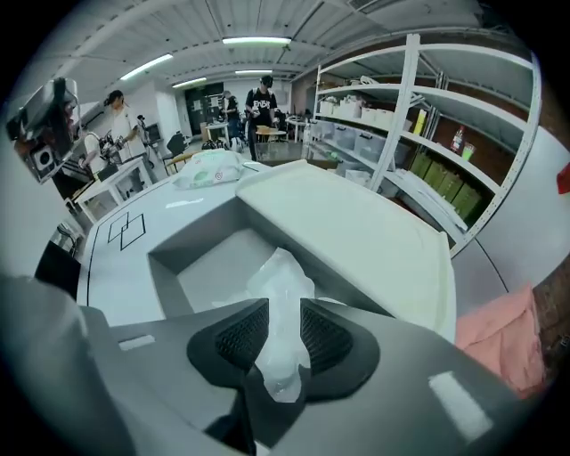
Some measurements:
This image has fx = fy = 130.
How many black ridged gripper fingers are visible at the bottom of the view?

Two.

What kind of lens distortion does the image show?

It has strong fisheye distortion, with curved lines and dark rounded corners.

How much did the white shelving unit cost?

Can't tell from the photo.

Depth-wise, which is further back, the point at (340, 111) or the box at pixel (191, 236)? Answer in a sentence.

The point at (340, 111) is farther.

